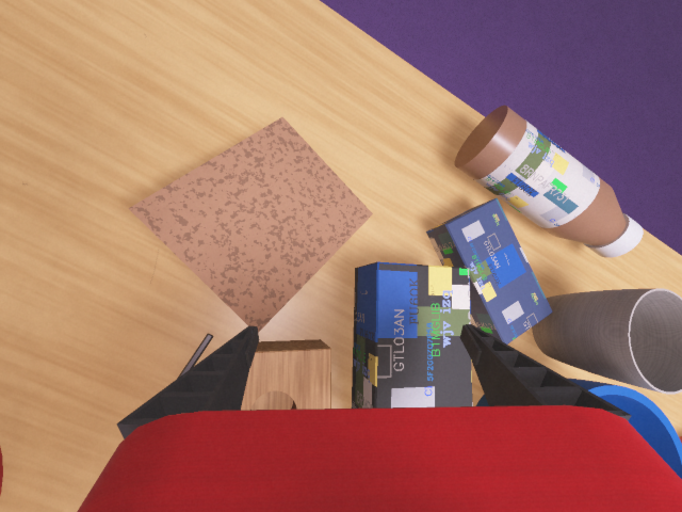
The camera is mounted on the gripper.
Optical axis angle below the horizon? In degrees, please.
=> 74 deg.
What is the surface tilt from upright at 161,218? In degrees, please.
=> 76 deg.
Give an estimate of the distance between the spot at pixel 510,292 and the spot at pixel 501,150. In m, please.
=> 0.09 m.
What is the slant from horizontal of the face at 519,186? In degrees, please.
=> 66 deg.
